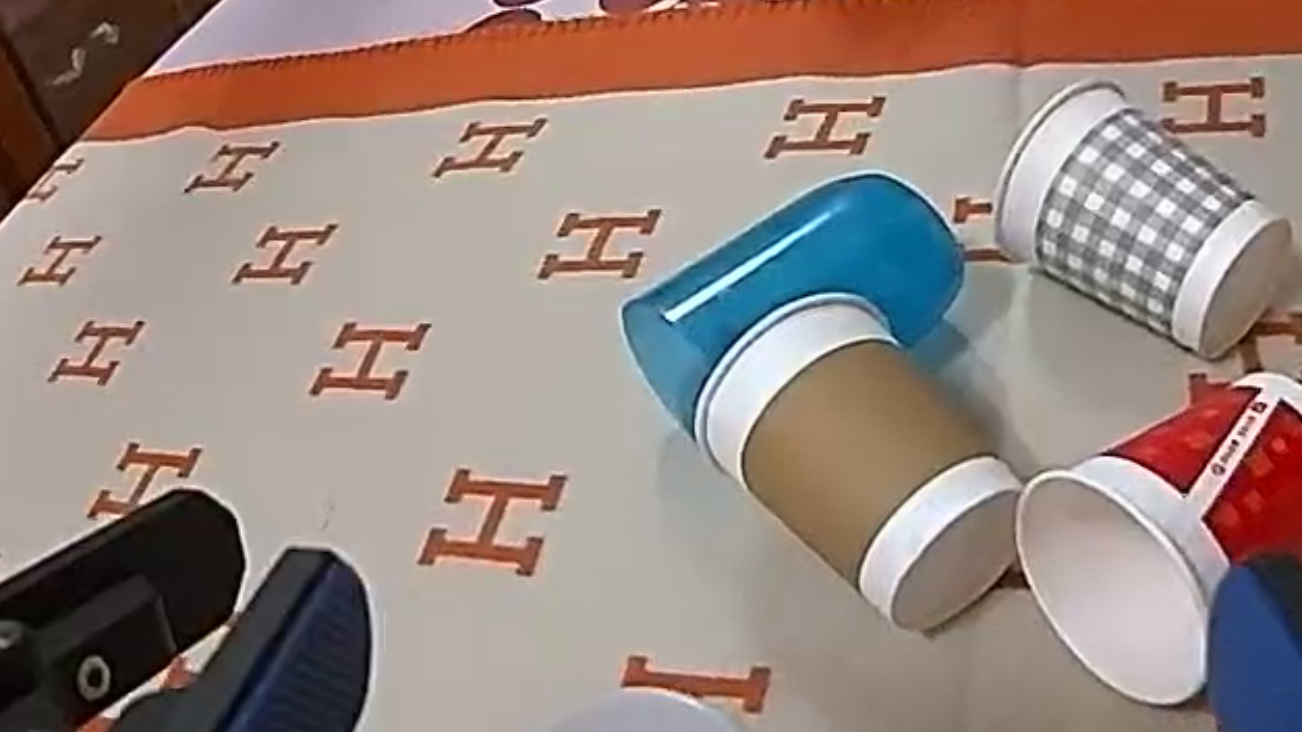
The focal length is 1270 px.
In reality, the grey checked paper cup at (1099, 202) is 60 mm wide.
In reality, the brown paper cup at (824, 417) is 59 mm wide.
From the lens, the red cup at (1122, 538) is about 315 mm away.
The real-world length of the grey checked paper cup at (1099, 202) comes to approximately 100 mm.
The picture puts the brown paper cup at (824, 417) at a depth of 353 mm.
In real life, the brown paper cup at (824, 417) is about 101 mm long.
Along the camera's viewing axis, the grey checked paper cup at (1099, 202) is 410 mm out.
